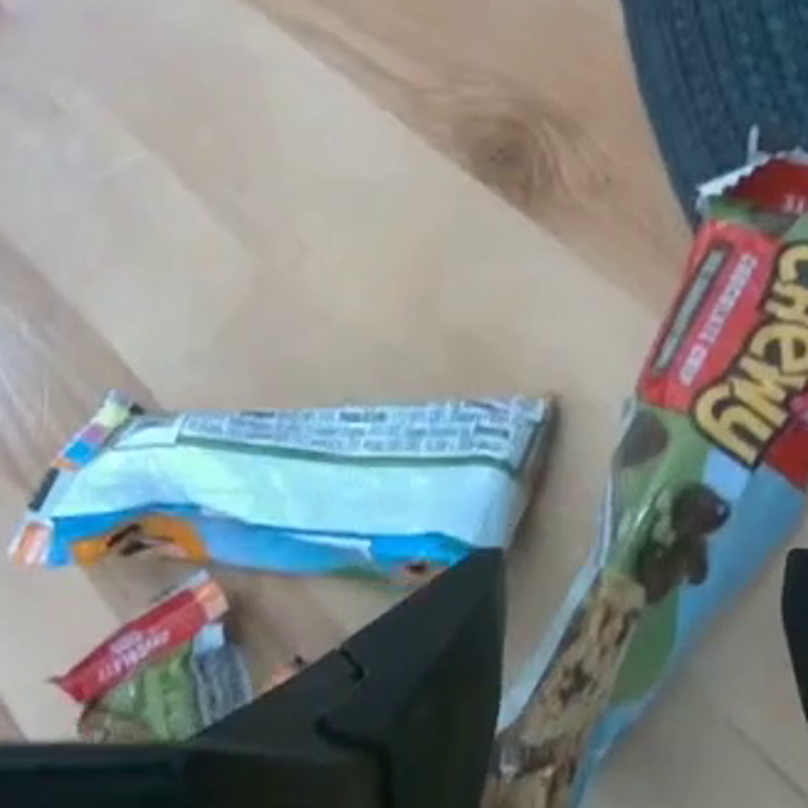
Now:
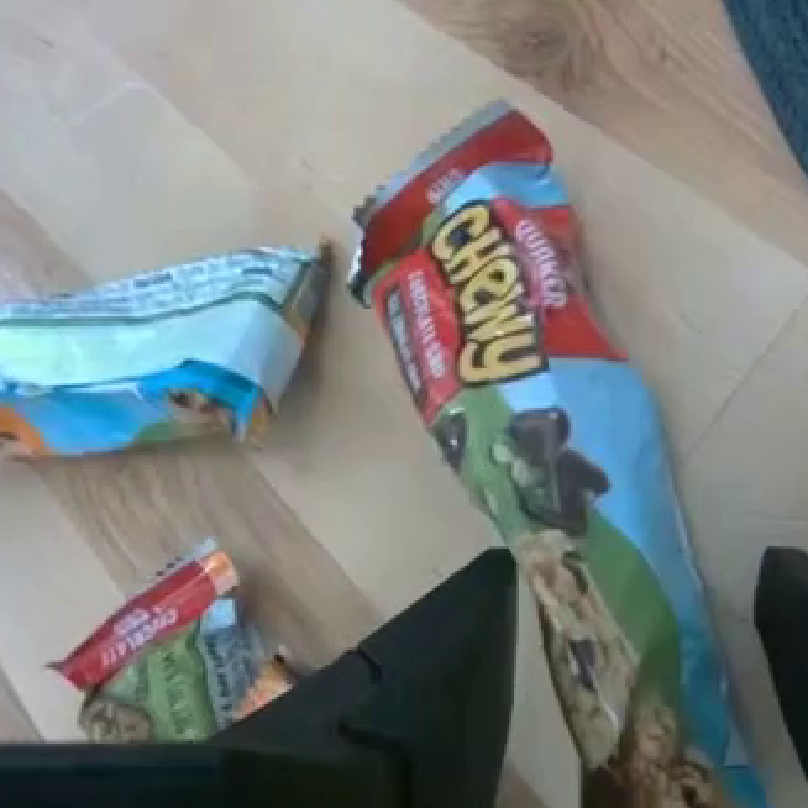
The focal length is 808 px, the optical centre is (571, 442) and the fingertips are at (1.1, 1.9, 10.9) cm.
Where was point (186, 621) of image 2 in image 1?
[178, 642]
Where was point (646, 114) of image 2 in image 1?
[594, 230]
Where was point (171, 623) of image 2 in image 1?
[163, 644]
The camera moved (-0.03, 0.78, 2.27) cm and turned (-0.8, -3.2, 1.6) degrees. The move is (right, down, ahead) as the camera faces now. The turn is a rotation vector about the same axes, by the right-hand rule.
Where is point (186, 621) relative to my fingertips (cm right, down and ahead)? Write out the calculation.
Same point in image 1: (178, 642)
Lens distortion: small
With the camera's turn undone = (178, 642) rotated by (0.8, 3.2, -1.6) degrees = (239, 635)
Shift in x = 239 − 186 = 53 px
Pixels from centre = 239 − 571 = -332 px
Depth = (focal length × move right − pixels from centre × move ahead) ÷ shift = (808 × (-0.03) − (-332) × 2.27) ÷ 53 = (-24.24 − (-753.64)) ÷ 53 = 729.4 ÷ 53 = 13.8 cm
Right of the camera = (x − centre x) × depth ÷ focal length = (186 − 571) × 13.8 ÷ 808 = -6.6 cm
Down from the camera = (y − centre y) × depth ÷ focal length = (621 − 442) × 13.8 ÷ 808 = 3.1 cm
Offset = (right, down, depth) − fingertips = (-6.6, 3.1, 13.8) − (1.1, 1.9, 10.9) = (-7.7, 1.2, 2.9) cm
Between the fingers? no
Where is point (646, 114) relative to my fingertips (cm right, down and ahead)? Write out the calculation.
Same point in image 1: (594, 230)
Lens distortion: small
With the camera's turn undone = (594, 230) rotated by (0.8, 3.2, -1.6) degrees = (633, 216)
Shift in y = 216 − 114 = 102 px
Pixels from centre = 216 − 442 = -226 px
Depth = (focal length × move down − pixels from centre × move ahead) ÷ shift = (808 × 0.78 − (-226) × 2.27) ÷ 102 = (630.24 − (-513.02)) ÷ 102 = 1143.26 ÷ 102 = 11.2 cm
Right of the camera = (x − centre x) × depth ÷ focal length = (646 − 571) × 11.2 ÷ 808 = 1.0 cm
Down from the camera = (y − centre y) × depth ÷ focal length = (114 − 442) × 11.2 ÷ 808 = -4.5 cm
Offset = (right, down, depth) − fingertips = (1.0, -4.5, 11.2) − (1.1, 1.9, 10.9) = (-0.1, -6.4, 0.3) cm
Between the fingers? no
